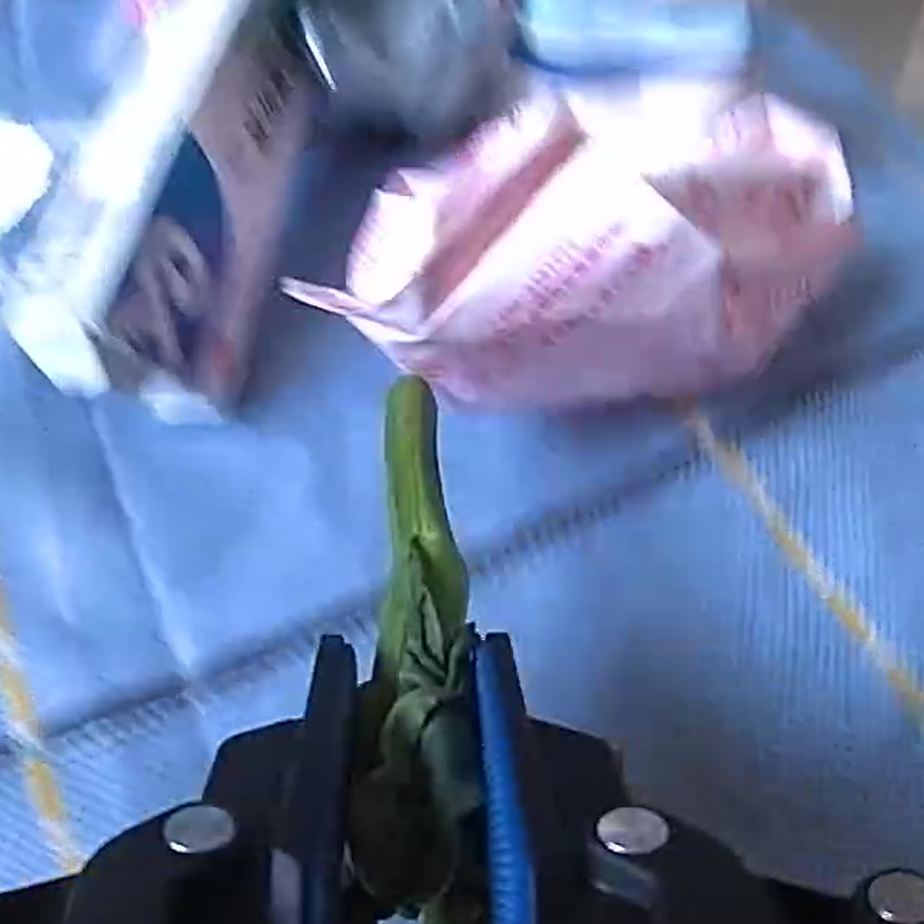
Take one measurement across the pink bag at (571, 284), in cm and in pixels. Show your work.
Actual span ≈ 6.0 cm
Endpoints: (556, 92), (581, 404)
Span in pixels = √((581 - 556)² + (404 - 92)²) = 313 px
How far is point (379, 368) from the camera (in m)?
0.201
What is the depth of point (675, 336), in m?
0.160
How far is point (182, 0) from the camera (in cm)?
20.6
